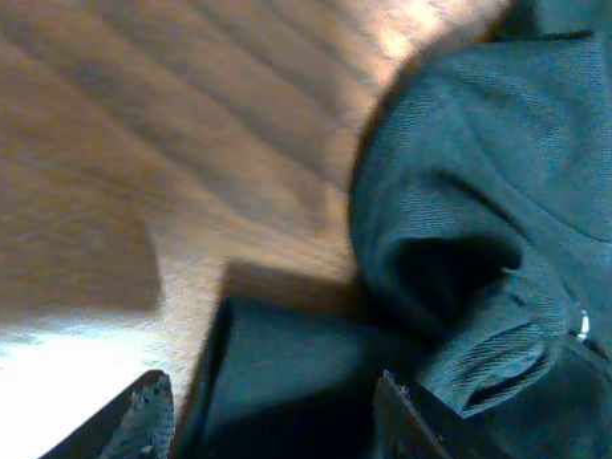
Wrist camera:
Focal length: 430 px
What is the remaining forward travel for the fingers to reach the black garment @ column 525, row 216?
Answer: 7.1 centimeters.
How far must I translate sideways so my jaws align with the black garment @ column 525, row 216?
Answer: 9.0 centimeters right.
